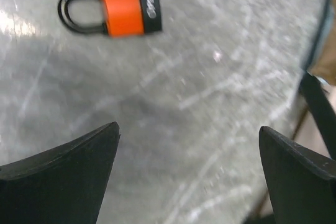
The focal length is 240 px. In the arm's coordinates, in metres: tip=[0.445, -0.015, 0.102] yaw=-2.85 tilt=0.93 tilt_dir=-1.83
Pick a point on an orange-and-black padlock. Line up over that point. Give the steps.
Orange-and-black padlock: pixel (121, 5)
Where the gripper would land: (136, 109)
Offset right in the picture ≈ -0.020 m
Offset up in the picture ≈ 0.083 m
Picture right, in the arm's axes = (cos(yaw), sin(yaw)) = (cos(-2.85), sin(-2.85)) = (-0.958, -0.287)
Picture up, in the arm's axes = (-sin(yaw), cos(yaw)) = (0.287, -0.958)
Move = offset right × picture right + offset up × picture up = -0.020 × (-0.958, -0.287) + 0.083 × (0.287, -0.958) = (0.043, -0.074) m
New position = tip + move = (0.445, -0.015) + (0.043, -0.074) = (0.488, -0.089) m
Length of the move = √(0.043² + (-0.074)²) = 0.086 m
Already lined up (within 0.02 m)? 0.086 ≥ 0.02, so no
